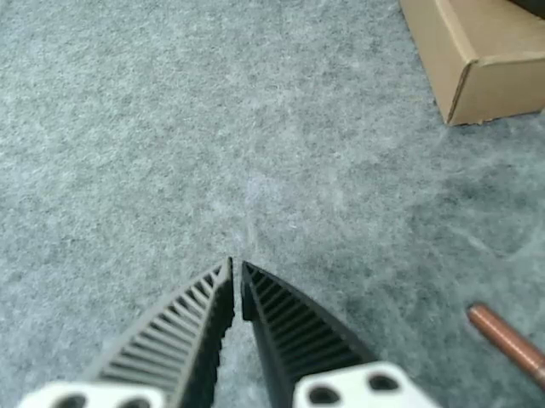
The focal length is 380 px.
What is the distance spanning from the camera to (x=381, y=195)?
17.0 centimetres

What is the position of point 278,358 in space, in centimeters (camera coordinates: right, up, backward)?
(0.1, -3.5, -8.7)

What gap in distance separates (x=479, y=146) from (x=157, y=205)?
150 millimetres

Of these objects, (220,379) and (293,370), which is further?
(220,379)

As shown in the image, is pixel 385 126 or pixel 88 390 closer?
pixel 88 390

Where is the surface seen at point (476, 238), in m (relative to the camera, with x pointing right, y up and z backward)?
(0.083, -0.013, -0.157)

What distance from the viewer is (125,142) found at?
202 millimetres

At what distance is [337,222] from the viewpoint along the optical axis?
0.553 ft

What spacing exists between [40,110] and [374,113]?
18.8cm

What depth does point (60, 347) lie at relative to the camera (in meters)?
0.16

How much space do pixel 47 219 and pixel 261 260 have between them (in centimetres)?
10.9

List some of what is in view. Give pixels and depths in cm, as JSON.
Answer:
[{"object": "box", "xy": [477, 60], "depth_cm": 14.4}]

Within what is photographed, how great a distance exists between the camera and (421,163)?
0.571 feet

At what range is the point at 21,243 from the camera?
18.5 cm

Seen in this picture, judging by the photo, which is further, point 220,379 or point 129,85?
point 129,85

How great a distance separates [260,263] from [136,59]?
0.15 m

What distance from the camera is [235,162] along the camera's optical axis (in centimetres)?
18.8

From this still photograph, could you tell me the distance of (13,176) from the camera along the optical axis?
204 mm
